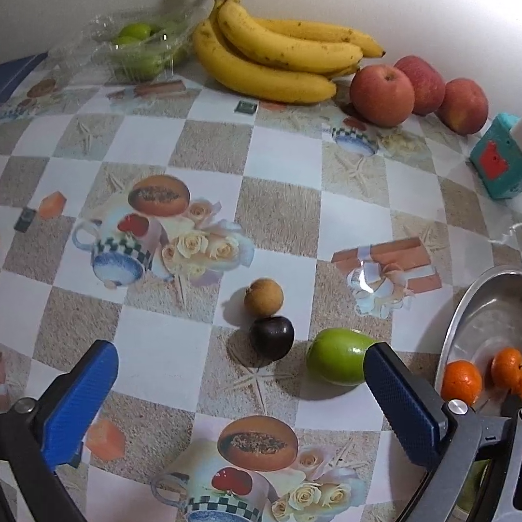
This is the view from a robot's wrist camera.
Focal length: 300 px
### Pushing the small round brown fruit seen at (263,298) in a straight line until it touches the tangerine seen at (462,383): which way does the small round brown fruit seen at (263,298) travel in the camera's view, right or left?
right

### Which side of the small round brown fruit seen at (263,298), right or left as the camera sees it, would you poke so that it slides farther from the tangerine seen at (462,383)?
right

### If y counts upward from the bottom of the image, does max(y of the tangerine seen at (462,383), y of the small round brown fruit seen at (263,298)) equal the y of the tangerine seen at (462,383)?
no

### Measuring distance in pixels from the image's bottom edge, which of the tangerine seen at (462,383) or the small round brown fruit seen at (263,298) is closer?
the tangerine

